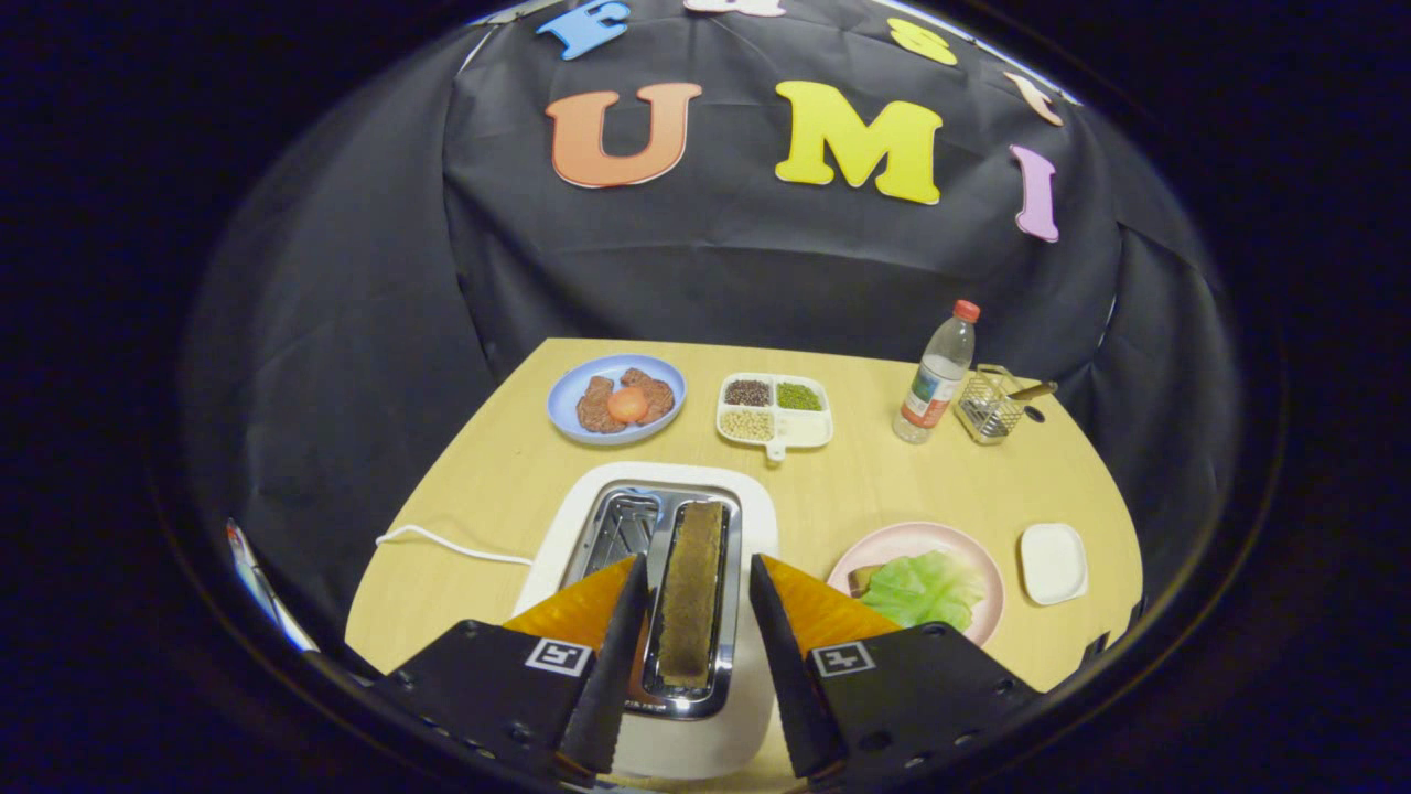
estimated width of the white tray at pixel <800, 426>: 15.9 cm
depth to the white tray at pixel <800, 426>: 45.9 cm
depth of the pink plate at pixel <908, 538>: 30.4 cm
